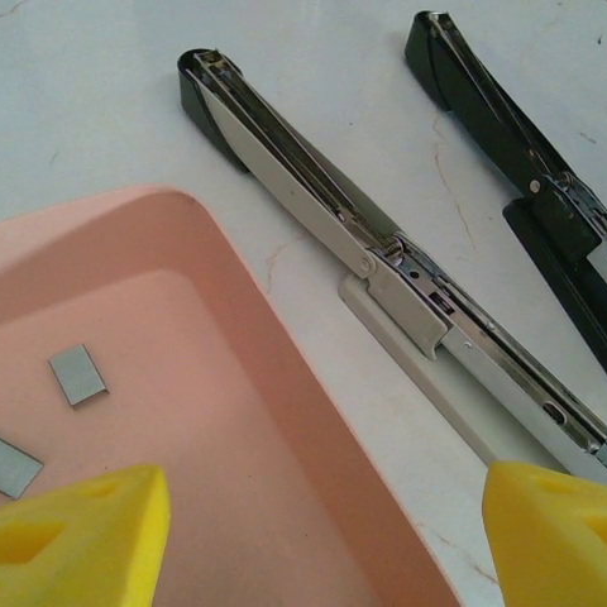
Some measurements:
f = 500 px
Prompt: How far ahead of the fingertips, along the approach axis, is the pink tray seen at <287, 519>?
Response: 4.8 centimeters.

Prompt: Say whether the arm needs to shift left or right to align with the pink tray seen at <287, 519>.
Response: Left.

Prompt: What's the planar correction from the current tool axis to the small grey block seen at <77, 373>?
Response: 8.5 centimeters to the left, 2.4 centimeters down.

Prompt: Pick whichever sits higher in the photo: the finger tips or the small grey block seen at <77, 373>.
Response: The small grey block seen at <77, 373>.

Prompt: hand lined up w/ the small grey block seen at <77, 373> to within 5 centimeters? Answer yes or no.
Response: No.

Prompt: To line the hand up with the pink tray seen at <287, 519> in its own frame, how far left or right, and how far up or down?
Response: 1.2 centimeters to the left, 6.4 centimeters down.

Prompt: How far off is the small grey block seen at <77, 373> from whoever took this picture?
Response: 17.1 centimeters.

